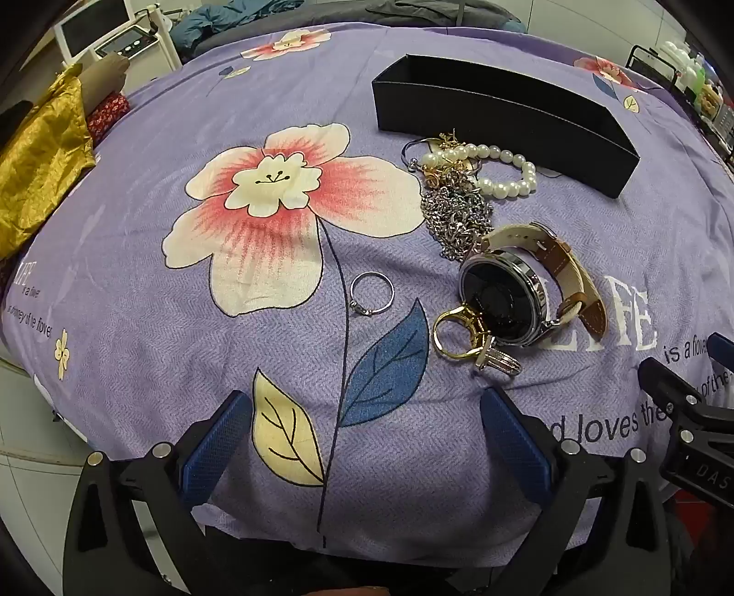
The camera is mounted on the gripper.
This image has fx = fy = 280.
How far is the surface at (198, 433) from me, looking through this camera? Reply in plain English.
Maybe 2.9 inches.
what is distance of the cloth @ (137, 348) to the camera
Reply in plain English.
4.5 inches or so.
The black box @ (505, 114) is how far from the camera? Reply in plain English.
About 5.3 inches.
